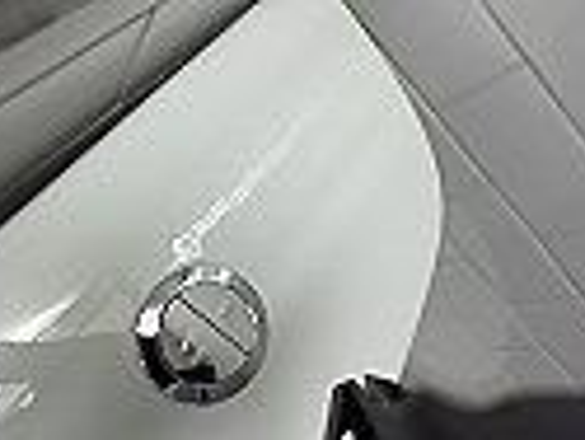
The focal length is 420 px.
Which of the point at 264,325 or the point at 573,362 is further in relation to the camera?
the point at 573,362

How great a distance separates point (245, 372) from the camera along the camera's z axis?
0.641ft

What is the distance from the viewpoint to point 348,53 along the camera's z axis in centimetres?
29.0

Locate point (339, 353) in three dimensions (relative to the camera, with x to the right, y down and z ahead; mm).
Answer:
(25, 71, 223)

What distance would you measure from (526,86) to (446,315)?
0.311m

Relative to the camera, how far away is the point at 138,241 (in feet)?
0.606

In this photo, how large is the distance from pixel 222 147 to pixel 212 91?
0.106 ft

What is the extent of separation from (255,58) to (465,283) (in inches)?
14.23

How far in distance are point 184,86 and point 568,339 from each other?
0.463m

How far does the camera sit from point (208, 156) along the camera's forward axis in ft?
0.701

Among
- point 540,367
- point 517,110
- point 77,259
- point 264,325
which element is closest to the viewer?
point 77,259

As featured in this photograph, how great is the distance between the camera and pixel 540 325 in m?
0.459

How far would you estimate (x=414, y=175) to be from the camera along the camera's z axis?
0.955ft

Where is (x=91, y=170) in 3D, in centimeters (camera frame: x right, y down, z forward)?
(-8.8, -2.2, 18.2)

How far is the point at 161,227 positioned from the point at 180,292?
1.24 inches

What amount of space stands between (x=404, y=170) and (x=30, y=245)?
0.731 feet

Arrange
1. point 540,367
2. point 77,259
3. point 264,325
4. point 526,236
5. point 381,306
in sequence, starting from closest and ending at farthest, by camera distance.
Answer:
point 77,259 < point 264,325 < point 381,306 < point 526,236 < point 540,367

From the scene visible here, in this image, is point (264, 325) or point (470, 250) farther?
point (470, 250)

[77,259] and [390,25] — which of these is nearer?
[77,259]

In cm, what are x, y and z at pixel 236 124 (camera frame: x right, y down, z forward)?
(-3.1, -5.2, 22.8)

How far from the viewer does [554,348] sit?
0.471 metres

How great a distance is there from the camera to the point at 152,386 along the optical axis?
0.176m

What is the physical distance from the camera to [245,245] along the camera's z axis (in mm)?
212
